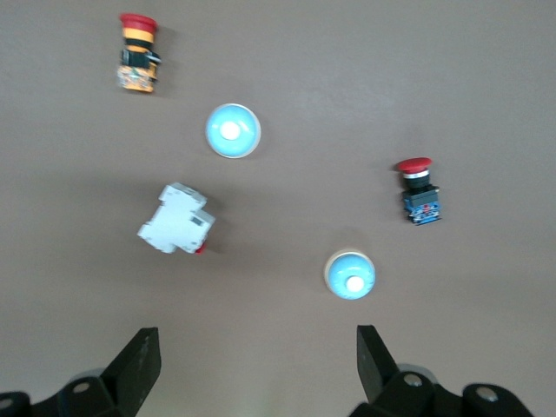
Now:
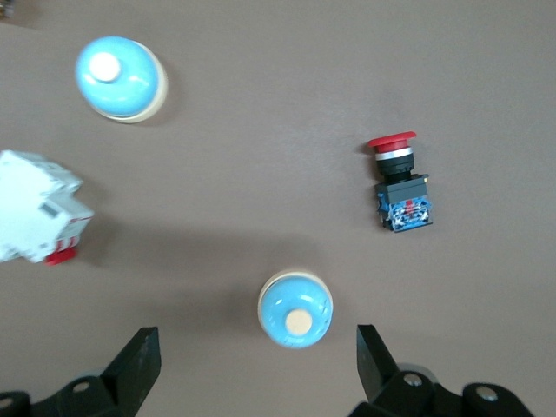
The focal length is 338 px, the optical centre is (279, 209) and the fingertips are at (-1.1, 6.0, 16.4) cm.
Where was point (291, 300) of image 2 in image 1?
[349, 270]
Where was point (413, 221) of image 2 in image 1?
[428, 217]
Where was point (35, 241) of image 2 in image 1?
[188, 240]
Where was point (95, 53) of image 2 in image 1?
[223, 122]
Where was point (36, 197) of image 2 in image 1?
[188, 213]
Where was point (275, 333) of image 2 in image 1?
[339, 290]
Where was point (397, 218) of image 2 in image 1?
[417, 216]
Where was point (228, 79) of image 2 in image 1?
[301, 124]
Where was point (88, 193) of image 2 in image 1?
[210, 205]
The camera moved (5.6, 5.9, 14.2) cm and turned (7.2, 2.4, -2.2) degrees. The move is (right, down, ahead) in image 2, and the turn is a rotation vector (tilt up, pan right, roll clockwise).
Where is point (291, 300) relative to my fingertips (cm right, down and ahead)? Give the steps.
In image 1: (349, 270)
Lens distortion: small
Corrected for the turn = (349, 270) rotated by (-7.2, -2.4, 2.2) degrees = (333, 317)
Disparity in x = 333 - 291 = 42 px
Pixels from centre = 333 - 279 = 54 px
Depth = (focal length * move right - pixels from centre * move ahead) / disparity = (338 * 5.6 - 54 * 14.2) / 42 = (1892.8 - 766.8) / 42 = 1126 / 42 = 26.8 cm
Right of the camera = (x - centre x) * depth / focal length = (291 - 279) * 26.8 / 338 = 1.0 cm
Down from the camera = (y - centre y) * depth / focal length = (300 - 209) * 26.8 / 338 = 7.2 cm
From the fingertips = (right, down, depth) - fingertips = (1.0, 7.2, 26.8) - (-1.1, 6.0, 16.4) = (2.1, 1.2, 10.4) cm
Between the fingers? no
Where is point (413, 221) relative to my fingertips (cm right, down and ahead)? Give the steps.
In image 1: (428, 217)
Lens distortion: small
Corrected for the turn = (428, 217) rotated by (-7.2, -2.4, 2.2) degrees = (412, 265)
Disparity in y = 265 - 221 = 44 px
Pixels from centre = 265 - 209 = 56 px
Depth = (focal length * move down - pixels from centre * move ahead) / disparity = (338 * 5.9 - 56 * 14.2) / 44 = (1994.2 - 795.2) / 44 = 1199 / 44 = 27.2 cm
Right of the camera = (x - centre x) * depth / focal length = (413 - 279) * 27.2 / 338 = 10.8 cm
Down from the camera = (y - centre y) * depth / focal length = (221 - 209) * 27.2 / 338 = 1.0 cm
From the fingertips = (right, down, depth) - fingertips = (10.8, 1.0, 27.2) - (-1.1, 6.0, 16.4) = (11.9, -5.0, 10.8) cm
Between the fingers? no
